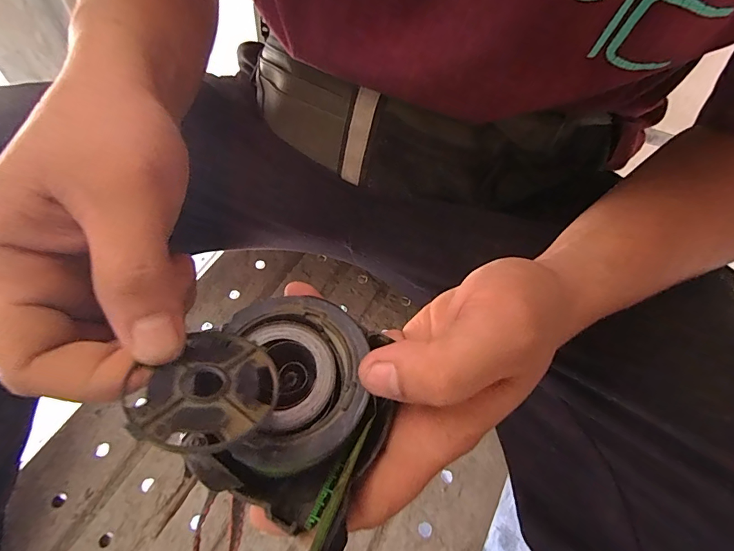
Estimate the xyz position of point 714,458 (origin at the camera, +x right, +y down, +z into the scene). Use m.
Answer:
(0.215, 0.113, 0.262)

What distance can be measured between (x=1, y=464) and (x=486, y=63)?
460 millimetres

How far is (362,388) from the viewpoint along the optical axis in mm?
153

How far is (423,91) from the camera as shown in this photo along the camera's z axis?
0.800 ft

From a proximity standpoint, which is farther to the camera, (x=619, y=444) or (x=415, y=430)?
(x=619, y=444)

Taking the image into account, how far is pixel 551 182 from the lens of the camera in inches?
13.97

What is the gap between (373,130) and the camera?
0.934 feet

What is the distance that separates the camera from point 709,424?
10.97 inches

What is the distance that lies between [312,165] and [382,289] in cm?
20.1

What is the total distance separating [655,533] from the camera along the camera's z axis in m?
0.23

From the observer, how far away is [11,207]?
0.13 meters

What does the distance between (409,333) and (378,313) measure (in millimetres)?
271

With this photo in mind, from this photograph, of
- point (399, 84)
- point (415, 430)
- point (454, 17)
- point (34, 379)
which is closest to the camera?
point (34, 379)

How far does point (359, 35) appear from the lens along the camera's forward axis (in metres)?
0.24

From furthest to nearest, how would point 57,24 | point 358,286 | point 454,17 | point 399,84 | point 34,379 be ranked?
point 57,24, point 358,286, point 399,84, point 454,17, point 34,379

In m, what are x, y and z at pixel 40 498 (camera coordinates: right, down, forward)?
(-0.301, 0.205, 0.368)

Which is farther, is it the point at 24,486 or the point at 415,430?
the point at 24,486

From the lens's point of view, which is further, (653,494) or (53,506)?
(53,506)

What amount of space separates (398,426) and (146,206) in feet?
0.40

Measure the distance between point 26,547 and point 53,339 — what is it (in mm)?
367

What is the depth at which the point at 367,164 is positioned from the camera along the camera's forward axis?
30.1 centimetres

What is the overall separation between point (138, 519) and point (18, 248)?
1.128ft

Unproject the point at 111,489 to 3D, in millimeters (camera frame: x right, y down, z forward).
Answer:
(-243, 203, 383)
